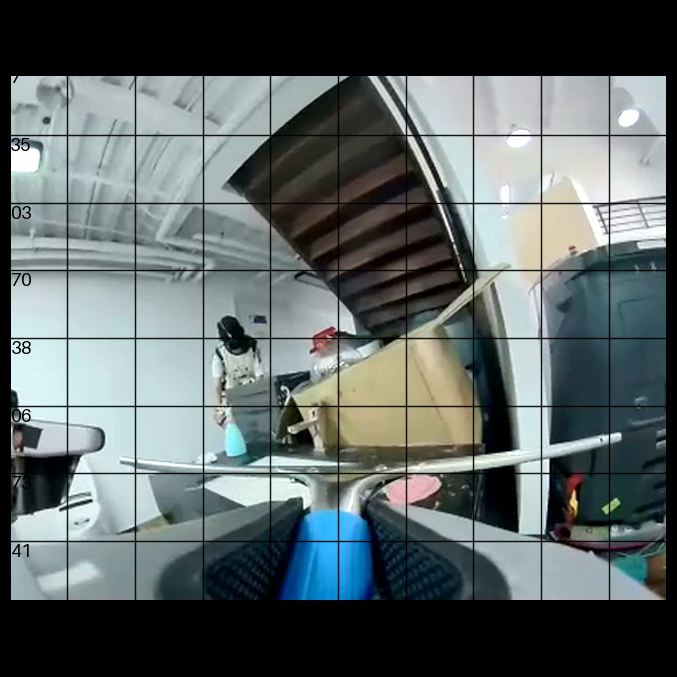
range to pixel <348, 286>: 2.49 m
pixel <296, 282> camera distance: 3.88 m
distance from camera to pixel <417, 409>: 0.59 m
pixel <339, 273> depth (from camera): 2.31 m
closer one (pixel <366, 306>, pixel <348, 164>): pixel <348, 164>
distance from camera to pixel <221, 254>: 2.43 m
